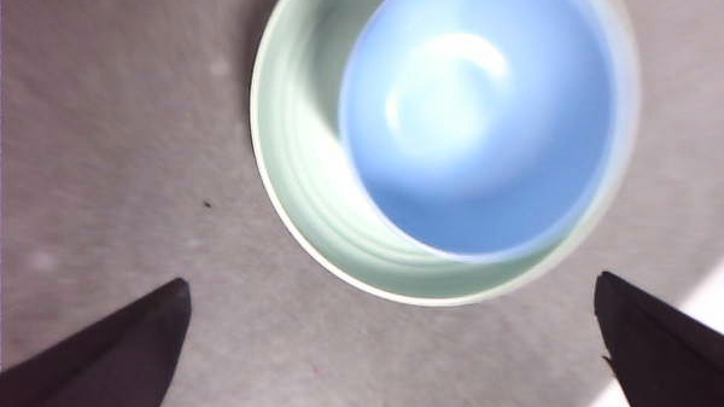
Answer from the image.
<question>Find the blue bowl and give the pixel.</question>
<answer>column 477, row 104</answer>
